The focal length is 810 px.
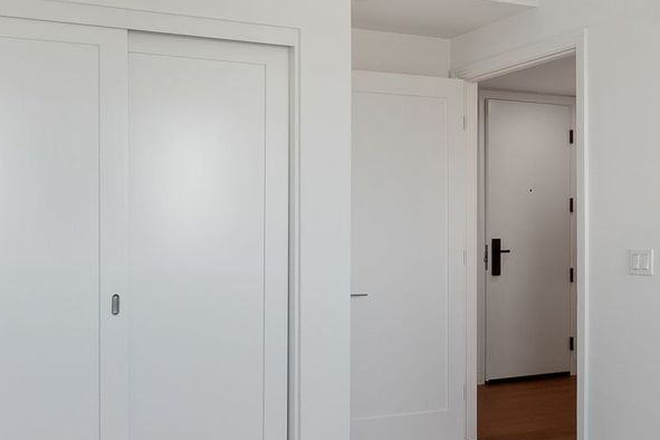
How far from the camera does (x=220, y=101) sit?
3519mm

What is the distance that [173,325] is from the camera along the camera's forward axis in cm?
338

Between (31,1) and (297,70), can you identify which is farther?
(297,70)

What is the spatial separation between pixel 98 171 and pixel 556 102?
4.69 metres

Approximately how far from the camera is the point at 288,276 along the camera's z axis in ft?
12.0

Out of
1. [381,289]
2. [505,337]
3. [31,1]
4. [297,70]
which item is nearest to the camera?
[31,1]

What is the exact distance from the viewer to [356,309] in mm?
4469

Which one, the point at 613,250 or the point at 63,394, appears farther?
the point at 613,250

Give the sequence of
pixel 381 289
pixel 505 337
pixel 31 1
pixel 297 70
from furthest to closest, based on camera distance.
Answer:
pixel 505 337, pixel 381 289, pixel 297 70, pixel 31 1

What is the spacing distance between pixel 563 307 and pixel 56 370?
494cm

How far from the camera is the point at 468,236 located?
191 inches

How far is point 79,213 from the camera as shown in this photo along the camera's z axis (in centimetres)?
313

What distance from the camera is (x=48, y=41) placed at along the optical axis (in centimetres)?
311

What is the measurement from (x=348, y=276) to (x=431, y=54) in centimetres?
184

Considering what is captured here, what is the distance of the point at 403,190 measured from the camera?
464cm

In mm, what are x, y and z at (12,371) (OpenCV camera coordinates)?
(-1231, 587, 2987)

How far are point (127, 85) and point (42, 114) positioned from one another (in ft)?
1.28

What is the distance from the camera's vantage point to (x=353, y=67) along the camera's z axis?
16.0 ft

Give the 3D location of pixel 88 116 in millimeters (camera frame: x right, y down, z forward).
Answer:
(-967, -408, 3164)

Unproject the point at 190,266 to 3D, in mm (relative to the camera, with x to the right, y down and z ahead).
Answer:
(-607, 203, 3420)

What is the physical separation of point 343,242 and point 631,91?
1440 millimetres

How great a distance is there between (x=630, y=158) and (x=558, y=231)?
3244 mm

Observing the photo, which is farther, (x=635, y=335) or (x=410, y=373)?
(x=410, y=373)
